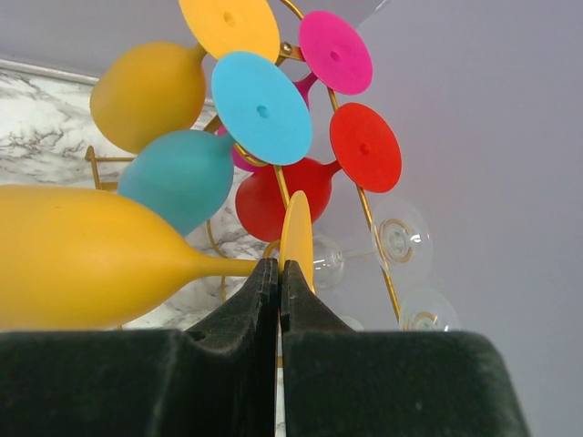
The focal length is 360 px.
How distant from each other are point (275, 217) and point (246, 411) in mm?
291

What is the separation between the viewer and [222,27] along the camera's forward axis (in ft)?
0.713

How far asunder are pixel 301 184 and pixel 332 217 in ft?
0.825

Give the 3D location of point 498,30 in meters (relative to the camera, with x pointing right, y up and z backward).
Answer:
(0.214, 0.200, -0.369)

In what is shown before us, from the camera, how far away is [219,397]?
0.050 metres

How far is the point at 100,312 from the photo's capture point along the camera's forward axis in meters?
0.167

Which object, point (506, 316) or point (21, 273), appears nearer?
point (21, 273)

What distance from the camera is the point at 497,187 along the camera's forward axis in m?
0.375

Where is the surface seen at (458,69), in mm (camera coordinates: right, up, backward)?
(188, 173, -404)

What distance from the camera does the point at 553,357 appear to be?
0.336m

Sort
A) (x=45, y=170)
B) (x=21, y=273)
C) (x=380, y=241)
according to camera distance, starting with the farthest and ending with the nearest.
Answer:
(x=45, y=170), (x=380, y=241), (x=21, y=273)

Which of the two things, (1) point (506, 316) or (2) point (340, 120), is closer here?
(2) point (340, 120)

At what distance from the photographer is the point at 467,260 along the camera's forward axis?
402 mm

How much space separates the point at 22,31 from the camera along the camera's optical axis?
1.380ft

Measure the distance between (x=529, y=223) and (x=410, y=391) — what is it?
393mm

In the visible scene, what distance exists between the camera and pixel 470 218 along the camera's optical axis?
1.307 ft

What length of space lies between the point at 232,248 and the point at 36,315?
1.341 feet

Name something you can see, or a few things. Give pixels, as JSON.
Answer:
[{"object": "clear glasses", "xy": [397, 238]}, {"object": "yellow wine glass", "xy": [91, 259]}]
